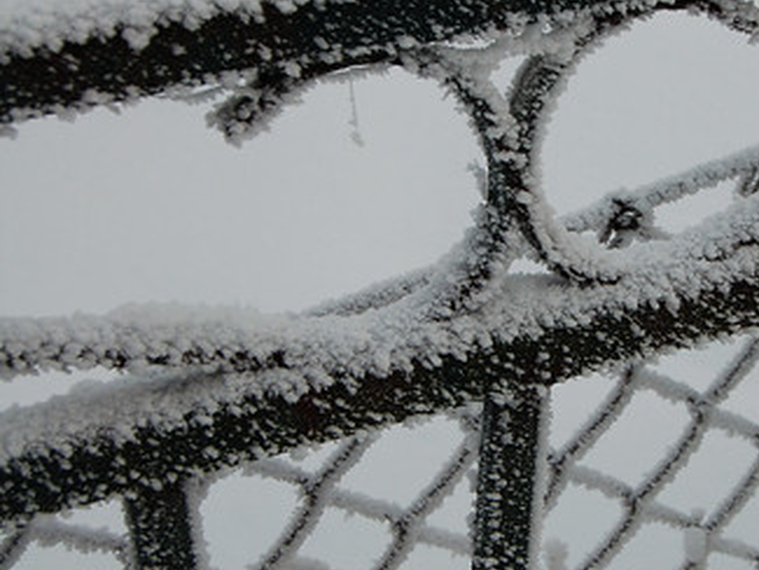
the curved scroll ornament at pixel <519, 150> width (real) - 12.5cm
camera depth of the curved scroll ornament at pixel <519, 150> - 55.4cm
